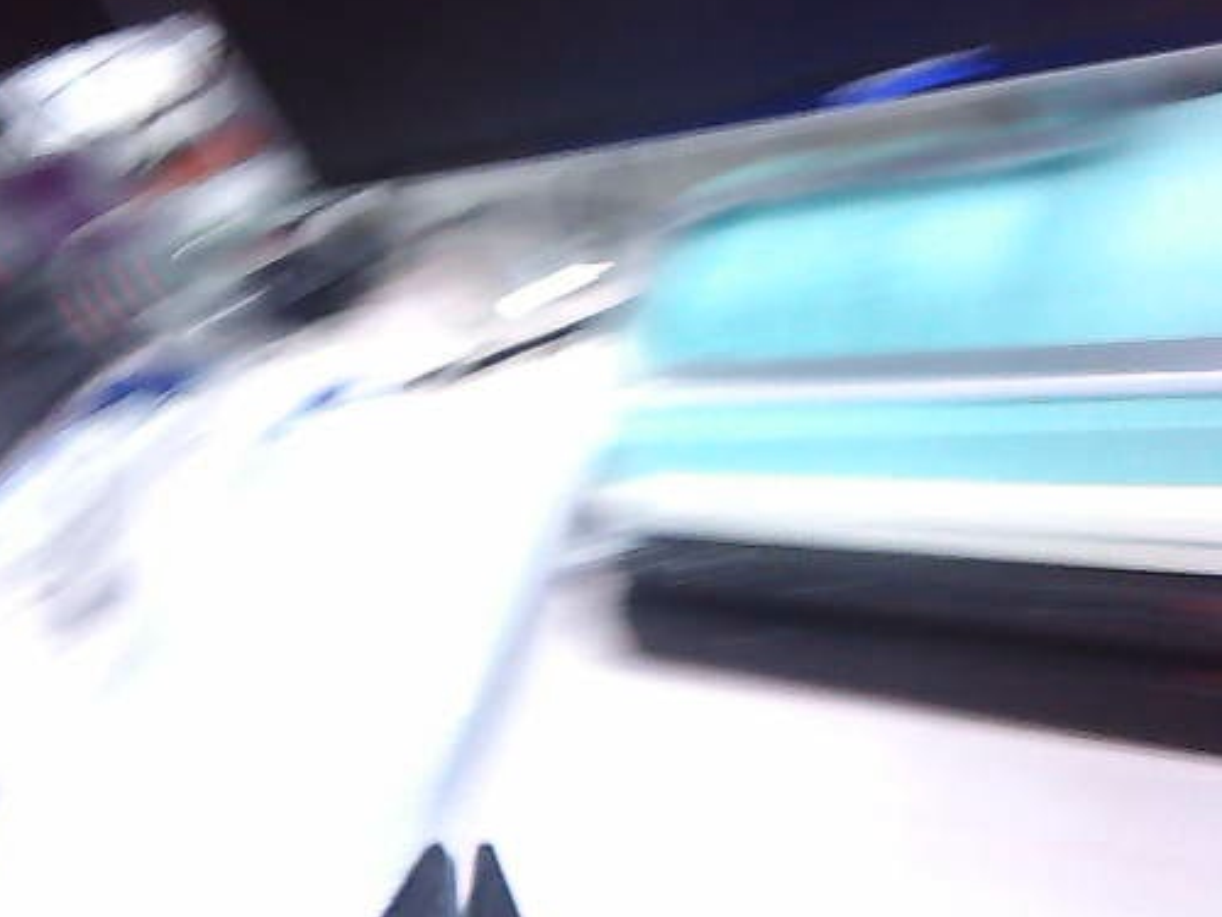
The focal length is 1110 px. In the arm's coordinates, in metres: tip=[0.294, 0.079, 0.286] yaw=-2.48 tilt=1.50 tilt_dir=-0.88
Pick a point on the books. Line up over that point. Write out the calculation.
Books: at (1000, 456)
Where the gripper would land: below the image
Gap right in the image ≈ 0.081 m
Gap up in the image ≈ 0.226 m
Image right, in the arm's axes = (cos(yaw), sin(yaw)) = (cos(-2.48), sin(-2.48)) = (-0.789, -0.614)
Image up, in the arm's axes = (-sin(yaw), cos(yaw)) = (0.614, -0.789)
Move = gap right × image right + gap up × image up = 0.081 × (-0.789, -0.614) + 0.226 × (0.614, -0.789) = (0.075, -0.228) m
Goal = tip + move = (0.294, 0.079) + (0.075, -0.228) = (0.369, -0.149) m
Distance to move = √(0.075² + (-0.228)²) = 0.240 m
Lined up to begin with (within 0.02 m)? 0.240 ≥ 0.02, so no
